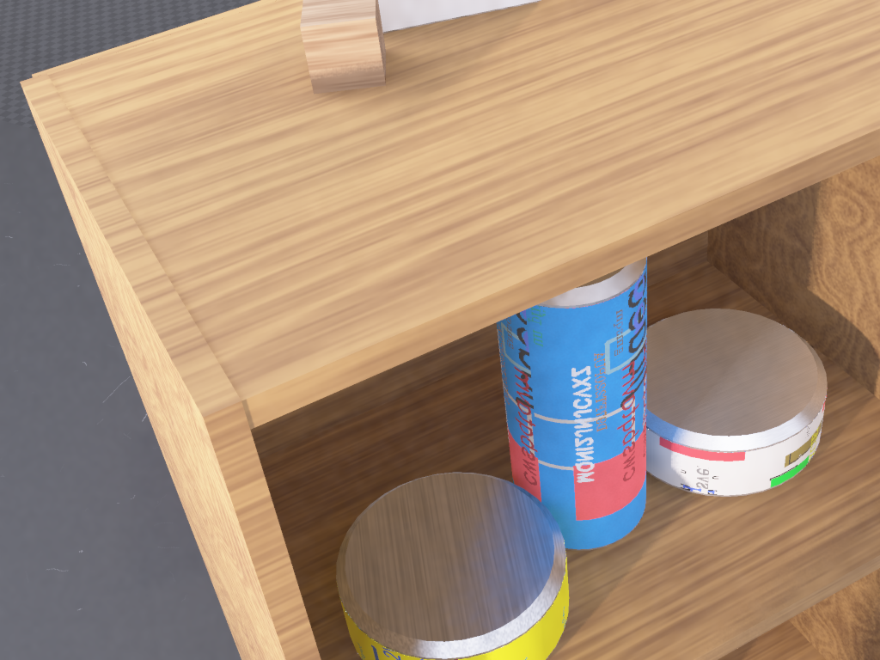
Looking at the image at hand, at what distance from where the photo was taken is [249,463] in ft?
0.889

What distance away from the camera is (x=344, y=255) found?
0.971 ft

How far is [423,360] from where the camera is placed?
1.783 feet

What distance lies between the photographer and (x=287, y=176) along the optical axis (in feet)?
1.071

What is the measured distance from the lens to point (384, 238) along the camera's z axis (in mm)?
300

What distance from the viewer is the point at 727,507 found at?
48.0 cm

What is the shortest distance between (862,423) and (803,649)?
20.4cm

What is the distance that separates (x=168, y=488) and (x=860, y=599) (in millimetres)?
455

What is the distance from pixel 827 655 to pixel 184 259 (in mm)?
483

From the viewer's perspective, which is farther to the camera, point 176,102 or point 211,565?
point 211,565

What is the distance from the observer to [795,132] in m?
0.315

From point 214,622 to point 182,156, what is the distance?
1.482ft

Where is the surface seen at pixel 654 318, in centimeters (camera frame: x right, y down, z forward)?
(10.3, -0.6, 57.1)

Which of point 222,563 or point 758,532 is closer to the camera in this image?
point 222,563

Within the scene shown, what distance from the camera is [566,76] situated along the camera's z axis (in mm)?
351

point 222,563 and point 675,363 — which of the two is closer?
point 222,563

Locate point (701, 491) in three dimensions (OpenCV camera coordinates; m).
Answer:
(0.106, 0.065, 0.480)

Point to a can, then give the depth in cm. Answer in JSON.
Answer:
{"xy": [730, 402], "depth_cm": 47.5}
